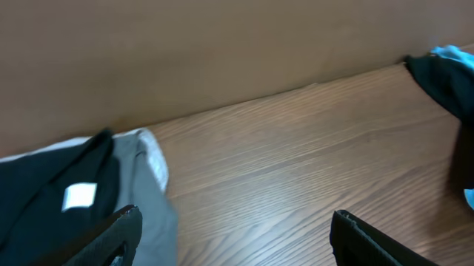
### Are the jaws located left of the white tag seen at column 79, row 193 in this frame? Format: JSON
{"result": false}

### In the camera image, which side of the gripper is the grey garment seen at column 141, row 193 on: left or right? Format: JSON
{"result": "left"}

